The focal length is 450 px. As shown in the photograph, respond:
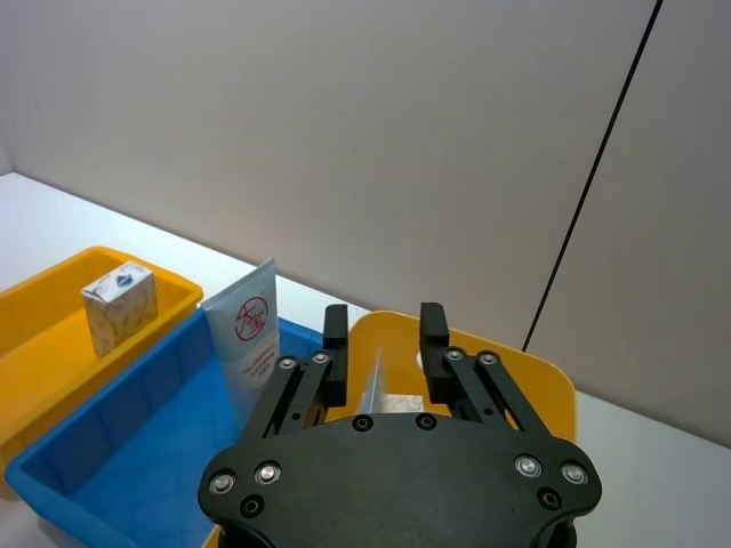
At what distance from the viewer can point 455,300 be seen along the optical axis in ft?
1.714

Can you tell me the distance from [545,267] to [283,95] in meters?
0.322

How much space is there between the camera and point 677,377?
439mm

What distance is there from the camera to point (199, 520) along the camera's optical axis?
0.365 m

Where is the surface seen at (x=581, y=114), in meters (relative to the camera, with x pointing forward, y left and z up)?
(0.355, -0.171, 0.125)

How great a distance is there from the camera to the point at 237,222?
0.619 m

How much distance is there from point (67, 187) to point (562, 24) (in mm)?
783

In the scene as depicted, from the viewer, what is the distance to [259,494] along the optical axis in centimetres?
10.2

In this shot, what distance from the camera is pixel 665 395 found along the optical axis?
457mm

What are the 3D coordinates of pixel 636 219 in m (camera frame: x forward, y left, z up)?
(0.376, -0.227, 0.044)

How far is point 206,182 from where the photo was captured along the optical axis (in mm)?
602

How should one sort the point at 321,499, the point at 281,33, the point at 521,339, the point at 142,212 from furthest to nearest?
the point at 142,212 → the point at 521,339 → the point at 281,33 → the point at 321,499

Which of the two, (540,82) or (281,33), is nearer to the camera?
(540,82)

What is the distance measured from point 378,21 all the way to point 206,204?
35.6 centimetres

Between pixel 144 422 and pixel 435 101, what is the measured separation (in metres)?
0.406

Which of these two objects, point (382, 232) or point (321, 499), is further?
point (382, 232)

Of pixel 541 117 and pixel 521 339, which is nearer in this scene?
pixel 541 117

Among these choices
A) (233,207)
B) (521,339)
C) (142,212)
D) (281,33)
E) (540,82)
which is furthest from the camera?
(142,212)

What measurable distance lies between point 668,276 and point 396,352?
0.253 meters

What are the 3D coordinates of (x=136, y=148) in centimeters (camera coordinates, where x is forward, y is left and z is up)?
(62.7, 32.6, 17.3)

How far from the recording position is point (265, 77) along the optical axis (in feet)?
1.539

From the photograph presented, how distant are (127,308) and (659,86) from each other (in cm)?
50.1

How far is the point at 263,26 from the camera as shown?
444 millimetres
